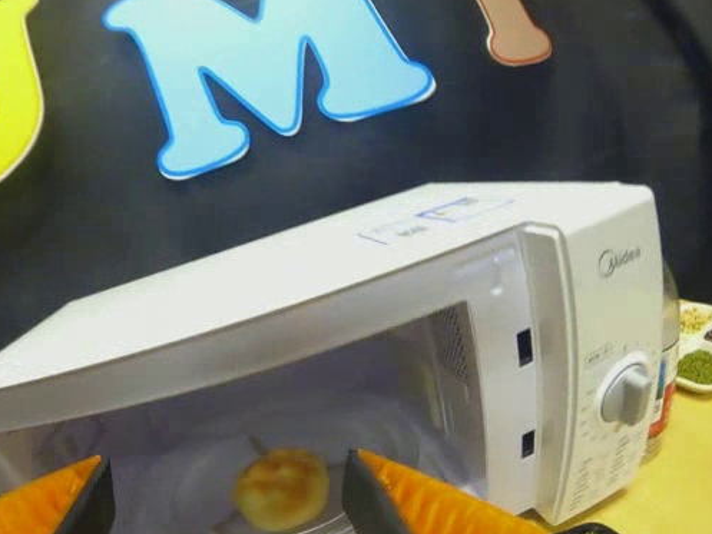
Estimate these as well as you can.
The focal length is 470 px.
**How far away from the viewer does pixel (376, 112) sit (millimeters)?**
543 millimeters or so.

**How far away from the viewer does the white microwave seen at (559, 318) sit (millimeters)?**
217 millimeters or so.

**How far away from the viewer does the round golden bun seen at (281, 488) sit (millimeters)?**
293 millimeters or so.

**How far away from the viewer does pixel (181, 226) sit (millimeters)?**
522 millimeters or so.

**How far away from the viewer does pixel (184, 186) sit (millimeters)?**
515 millimeters or so.

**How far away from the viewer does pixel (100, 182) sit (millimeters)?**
492 millimeters or so.

